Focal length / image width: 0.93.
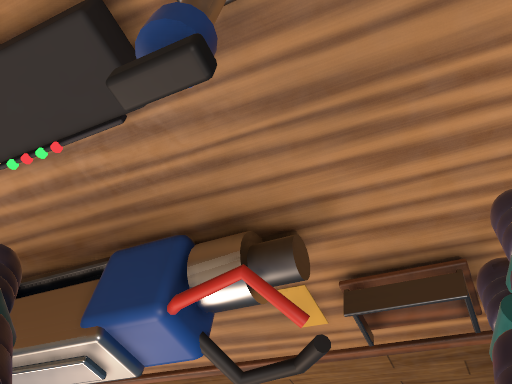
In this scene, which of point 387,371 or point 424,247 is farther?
point 387,371

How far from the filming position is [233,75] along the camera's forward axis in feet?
2.129

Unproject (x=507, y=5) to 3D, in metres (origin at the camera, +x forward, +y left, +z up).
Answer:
(0.544, -0.284, 0.211)

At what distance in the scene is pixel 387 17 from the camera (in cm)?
57.1

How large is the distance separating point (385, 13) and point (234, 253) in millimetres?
412

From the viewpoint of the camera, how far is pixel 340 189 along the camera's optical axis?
0.754m

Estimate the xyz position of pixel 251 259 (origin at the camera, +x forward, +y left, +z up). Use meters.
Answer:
(0.775, 0.007, -0.109)

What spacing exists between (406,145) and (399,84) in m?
0.098

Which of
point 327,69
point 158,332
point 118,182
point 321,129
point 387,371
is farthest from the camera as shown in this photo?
point 387,371

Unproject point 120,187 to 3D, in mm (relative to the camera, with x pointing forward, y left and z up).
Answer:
(818, 230, 8)

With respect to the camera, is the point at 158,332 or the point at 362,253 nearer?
the point at 158,332

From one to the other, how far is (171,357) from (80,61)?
0.491 metres

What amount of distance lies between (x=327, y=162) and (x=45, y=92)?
1.330 ft

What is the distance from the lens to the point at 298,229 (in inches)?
32.46

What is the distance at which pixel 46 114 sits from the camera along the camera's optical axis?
661mm

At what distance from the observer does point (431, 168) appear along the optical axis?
70.4 cm

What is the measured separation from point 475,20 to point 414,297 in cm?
42.9

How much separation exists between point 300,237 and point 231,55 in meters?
0.323

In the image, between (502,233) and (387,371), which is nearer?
(502,233)

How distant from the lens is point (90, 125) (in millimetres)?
663

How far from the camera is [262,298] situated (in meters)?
0.794

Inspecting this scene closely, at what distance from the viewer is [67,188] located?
0.837m

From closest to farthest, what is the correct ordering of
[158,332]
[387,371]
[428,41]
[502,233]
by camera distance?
[502,233]
[428,41]
[158,332]
[387,371]
